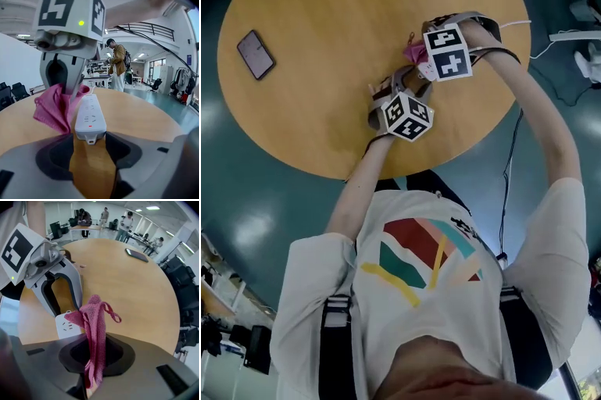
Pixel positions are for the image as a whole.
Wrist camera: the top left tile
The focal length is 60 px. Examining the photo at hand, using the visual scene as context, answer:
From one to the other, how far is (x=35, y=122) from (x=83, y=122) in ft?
0.599

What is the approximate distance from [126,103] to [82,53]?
0.231 meters

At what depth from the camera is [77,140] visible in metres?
0.105

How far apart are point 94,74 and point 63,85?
4.988ft

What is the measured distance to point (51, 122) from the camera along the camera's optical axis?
3.54 inches

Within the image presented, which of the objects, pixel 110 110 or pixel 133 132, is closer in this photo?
pixel 133 132

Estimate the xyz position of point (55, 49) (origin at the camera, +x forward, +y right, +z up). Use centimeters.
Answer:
(9.0, -8.4, 10.3)

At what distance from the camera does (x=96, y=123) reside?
91 millimetres

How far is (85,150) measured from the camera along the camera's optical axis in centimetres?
9.0

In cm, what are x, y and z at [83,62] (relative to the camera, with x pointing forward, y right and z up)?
(10.5, -2.7, 6.9)

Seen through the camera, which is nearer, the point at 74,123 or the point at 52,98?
the point at 52,98

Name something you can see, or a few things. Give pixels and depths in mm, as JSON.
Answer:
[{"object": "white power strip", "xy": [90, 116], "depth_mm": 108}, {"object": "cloth", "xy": [54, 110], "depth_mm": 94}]

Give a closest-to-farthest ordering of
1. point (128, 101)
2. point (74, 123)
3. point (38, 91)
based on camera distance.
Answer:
1. point (74, 123)
2. point (128, 101)
3. point (38, 91)

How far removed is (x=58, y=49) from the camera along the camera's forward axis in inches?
3.58

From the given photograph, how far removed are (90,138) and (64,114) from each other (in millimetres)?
66

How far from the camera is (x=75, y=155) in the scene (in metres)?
0.079

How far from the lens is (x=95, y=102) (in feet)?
0.521

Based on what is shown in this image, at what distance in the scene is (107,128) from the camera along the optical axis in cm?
13.9
